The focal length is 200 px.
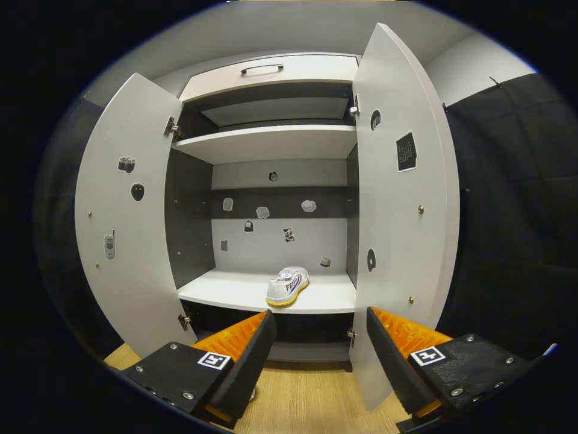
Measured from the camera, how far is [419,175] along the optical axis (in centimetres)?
14.5

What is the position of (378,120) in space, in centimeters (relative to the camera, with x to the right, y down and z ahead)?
(13.2, -17.2, 23.8)

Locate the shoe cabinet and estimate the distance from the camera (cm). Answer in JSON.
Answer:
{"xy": [268, 145], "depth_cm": 52.1}

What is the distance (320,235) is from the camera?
2.263 feet

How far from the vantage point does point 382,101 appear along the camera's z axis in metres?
0.212

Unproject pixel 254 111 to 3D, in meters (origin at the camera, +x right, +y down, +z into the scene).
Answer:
(-0.139, -0.428, 0.589)

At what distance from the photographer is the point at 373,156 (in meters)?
0.278

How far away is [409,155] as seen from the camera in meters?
0.161

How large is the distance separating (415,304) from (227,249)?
2.260 feet

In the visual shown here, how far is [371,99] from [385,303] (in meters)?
0.378

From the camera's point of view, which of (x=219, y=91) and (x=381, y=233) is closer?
(x=381, y=233)

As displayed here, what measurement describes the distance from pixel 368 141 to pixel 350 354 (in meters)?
0.568

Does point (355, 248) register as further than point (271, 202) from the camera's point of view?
No

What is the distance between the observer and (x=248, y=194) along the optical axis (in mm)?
703

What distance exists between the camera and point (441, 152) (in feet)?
0.352

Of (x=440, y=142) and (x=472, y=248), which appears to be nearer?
(x=440, y=142)

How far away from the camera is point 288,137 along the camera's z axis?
461 mm

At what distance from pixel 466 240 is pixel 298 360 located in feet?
3.089
